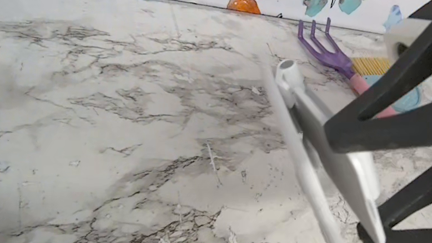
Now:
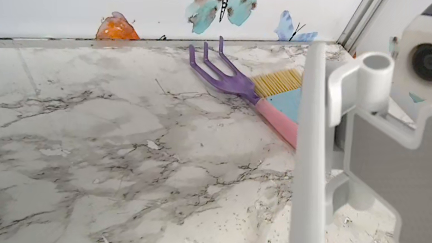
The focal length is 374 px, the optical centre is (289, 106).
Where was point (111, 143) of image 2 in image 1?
[224, 81]
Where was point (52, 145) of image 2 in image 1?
[183, 73]
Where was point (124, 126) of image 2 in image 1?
[236, 72]
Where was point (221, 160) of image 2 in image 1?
hidden
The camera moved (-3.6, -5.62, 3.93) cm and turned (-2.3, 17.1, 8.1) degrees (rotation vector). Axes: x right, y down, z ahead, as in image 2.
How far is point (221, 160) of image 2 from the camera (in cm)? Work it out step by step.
In image 1: hidden, so can't triangulate
Depth by eye ≈ 40.6 cm
